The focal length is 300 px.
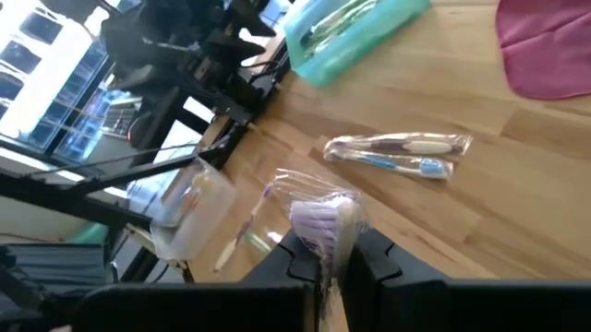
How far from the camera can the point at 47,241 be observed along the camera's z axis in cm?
312.6

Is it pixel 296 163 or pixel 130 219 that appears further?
pixel 130 219

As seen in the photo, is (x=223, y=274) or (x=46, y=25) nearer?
(x=223, y=274)

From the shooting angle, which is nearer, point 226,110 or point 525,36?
point 525,36

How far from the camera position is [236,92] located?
2.100 ft

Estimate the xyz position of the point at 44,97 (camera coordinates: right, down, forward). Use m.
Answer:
(-2.469, -0.662, 2.849)

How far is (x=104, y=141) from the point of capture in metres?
1.238

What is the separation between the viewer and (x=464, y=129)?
14.03 inches

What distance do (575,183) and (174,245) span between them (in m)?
0.585

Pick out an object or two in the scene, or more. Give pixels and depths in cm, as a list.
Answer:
- purple-headed wrapped toothbrush (325, 219): 8.2 cm

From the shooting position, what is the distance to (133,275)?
695mm

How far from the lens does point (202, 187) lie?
21.64 inches

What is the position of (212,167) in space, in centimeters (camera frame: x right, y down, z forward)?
(-18.5, 0.2, 62.5)

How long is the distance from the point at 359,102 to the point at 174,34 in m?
0.321

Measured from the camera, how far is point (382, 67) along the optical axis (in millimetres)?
491

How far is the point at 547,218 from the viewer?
10.66 inches

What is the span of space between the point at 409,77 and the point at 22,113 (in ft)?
12.135

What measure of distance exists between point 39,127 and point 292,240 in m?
3.838
